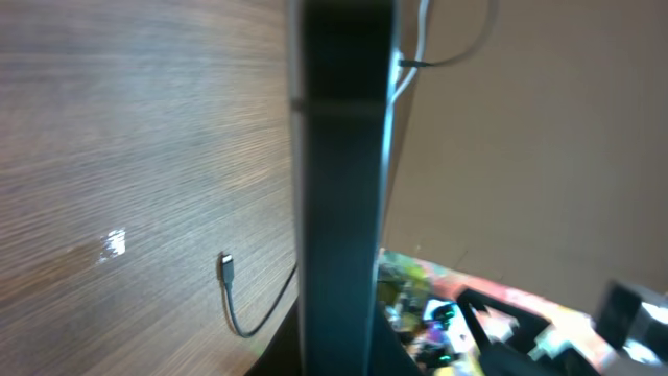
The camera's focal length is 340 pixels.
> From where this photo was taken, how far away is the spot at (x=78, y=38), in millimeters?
Approx. 158 millimeters
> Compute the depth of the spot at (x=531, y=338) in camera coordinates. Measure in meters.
Approx. 0.281 meters
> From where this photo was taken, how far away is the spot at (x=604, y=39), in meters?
Approx. 0.638 meters
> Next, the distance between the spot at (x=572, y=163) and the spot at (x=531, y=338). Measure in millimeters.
Approx. 599 millimeters
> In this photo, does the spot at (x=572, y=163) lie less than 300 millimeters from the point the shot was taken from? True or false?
False
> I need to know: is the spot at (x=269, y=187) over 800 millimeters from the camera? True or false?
False
